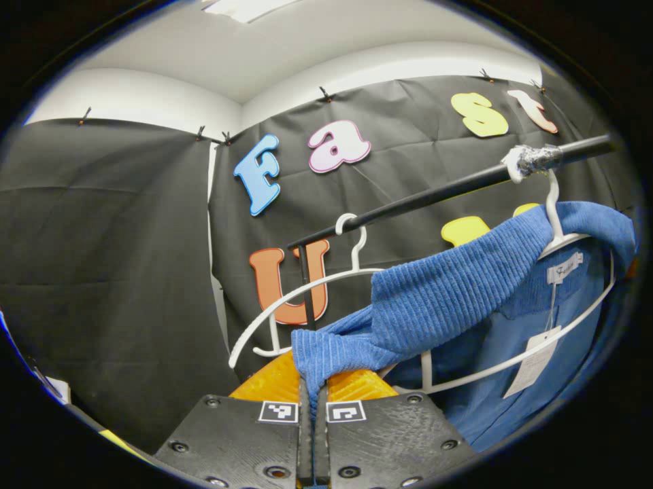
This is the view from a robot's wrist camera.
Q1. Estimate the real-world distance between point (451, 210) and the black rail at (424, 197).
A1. 38.2 cm

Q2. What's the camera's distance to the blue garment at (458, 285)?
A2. 10.6 cm

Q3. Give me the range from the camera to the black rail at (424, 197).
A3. 19.0 cm

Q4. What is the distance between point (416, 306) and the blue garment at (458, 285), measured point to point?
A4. 2.8 cm

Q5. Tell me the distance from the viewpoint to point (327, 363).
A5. 10.0 cm

